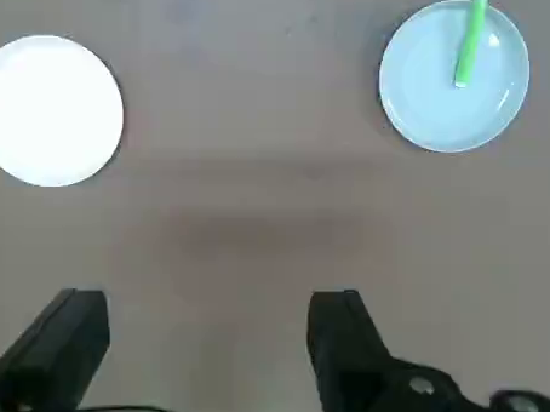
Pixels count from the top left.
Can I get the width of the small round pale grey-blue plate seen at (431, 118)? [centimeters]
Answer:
18.7 centimeters
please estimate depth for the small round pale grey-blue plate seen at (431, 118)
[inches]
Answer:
23.1 inches
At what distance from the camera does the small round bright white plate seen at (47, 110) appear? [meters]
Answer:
0.584 meters
